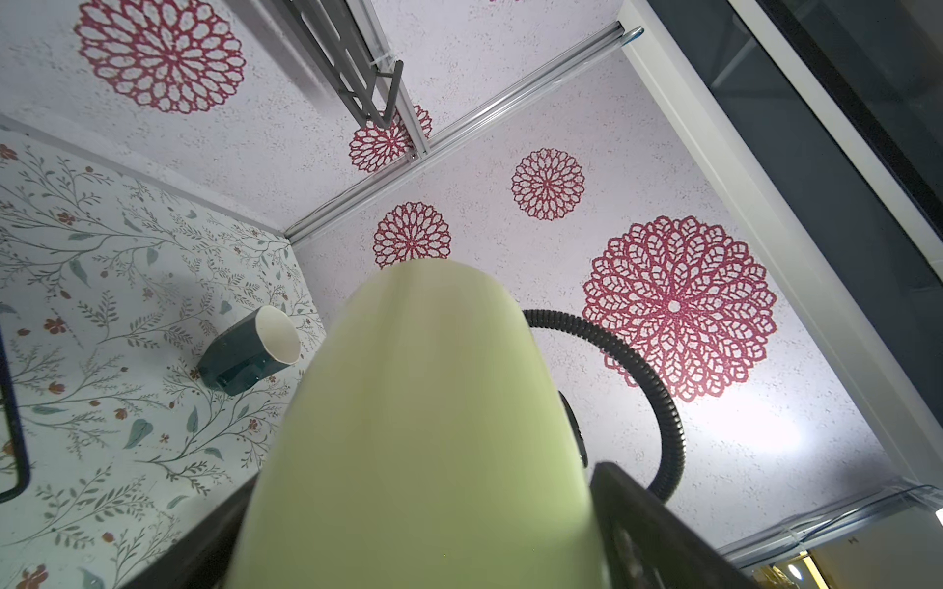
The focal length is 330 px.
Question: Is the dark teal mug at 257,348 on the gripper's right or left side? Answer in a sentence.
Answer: Measured against the claw, the dark teal mug at 257,348 lies left.

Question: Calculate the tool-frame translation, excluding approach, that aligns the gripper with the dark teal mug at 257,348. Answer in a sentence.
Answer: The sideways and vertical offset from the gripper's axis to the dark teal mug at 257,348 is 228 millimeters to the left and 157 millimeters down.

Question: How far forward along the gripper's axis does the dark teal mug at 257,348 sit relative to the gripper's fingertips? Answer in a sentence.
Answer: The gripper's remaining advance to be level with the dark teal mug at 257,348 is 281 millimeters.

